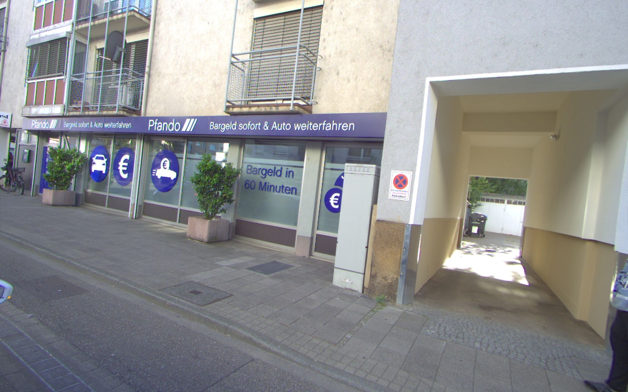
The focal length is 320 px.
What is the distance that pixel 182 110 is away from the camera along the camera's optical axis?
888 centimetres

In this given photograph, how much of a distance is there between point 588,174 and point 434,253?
282cm

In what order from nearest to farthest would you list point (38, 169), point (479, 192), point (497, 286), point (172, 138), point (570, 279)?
point (570, 279), point (497, 286), point (172, 138), point (38, 169), point (479, 192)

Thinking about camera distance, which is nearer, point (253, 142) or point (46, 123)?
point (253, 142)

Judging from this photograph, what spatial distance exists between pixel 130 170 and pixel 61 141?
4.46m

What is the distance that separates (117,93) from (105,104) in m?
0.51

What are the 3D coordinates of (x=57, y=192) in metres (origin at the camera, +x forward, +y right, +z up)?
(10.48, -8.39, 0.37)

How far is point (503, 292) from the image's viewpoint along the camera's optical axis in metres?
6.16

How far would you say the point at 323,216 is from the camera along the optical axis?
23.0ft

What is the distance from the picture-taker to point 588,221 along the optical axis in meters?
4.87

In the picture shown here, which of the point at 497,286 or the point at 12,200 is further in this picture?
the point at 12,200

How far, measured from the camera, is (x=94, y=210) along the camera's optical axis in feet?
35.1

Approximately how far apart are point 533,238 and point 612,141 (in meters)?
7.04

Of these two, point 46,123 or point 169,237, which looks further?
point 46,123

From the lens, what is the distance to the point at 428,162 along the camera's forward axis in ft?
15.4

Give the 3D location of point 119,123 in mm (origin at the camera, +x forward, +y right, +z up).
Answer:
(9454, -5743, 2291)

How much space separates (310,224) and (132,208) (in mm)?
6010

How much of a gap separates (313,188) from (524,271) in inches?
265

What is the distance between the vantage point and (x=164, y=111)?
9256mm

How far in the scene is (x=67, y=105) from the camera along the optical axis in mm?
10732

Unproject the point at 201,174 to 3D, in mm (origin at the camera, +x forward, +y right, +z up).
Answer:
(7449, -2634, 672)

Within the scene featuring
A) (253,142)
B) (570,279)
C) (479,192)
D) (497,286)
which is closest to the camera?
(570,279)

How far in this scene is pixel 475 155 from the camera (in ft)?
44.2
